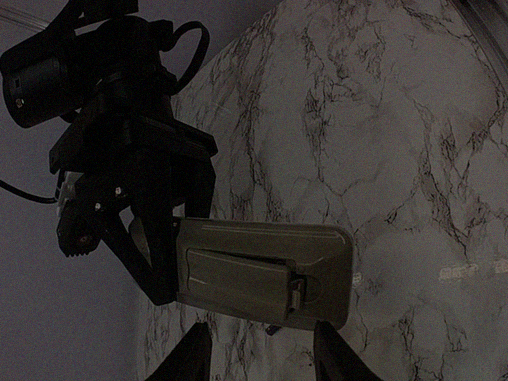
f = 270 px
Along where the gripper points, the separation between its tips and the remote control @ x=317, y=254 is 2.2 cm.
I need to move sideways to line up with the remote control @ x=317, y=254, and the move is 2.2 cm to the right.
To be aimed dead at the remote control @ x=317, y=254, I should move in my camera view up.
